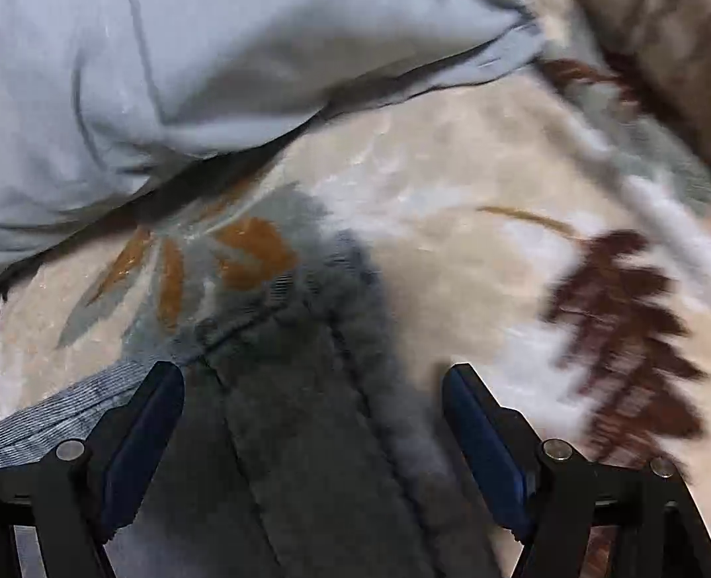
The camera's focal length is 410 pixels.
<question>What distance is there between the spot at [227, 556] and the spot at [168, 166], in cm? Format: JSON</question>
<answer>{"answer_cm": 14.4}</answer>
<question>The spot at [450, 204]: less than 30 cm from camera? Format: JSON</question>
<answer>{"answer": true}</answer>
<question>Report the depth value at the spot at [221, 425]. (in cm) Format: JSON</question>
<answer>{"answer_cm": 13.5}</answer>
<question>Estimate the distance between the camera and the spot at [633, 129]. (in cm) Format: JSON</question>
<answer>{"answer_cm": 13.1}</answer>
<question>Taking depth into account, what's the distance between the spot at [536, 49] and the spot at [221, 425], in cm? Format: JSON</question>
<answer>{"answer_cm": 21.3}</answer>
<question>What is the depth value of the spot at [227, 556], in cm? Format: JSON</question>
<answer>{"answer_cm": 11.5}</answer>
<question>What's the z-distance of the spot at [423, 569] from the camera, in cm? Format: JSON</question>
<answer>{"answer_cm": 10.3}</answer>
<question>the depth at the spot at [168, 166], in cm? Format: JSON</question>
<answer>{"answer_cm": 13.6}</answer>
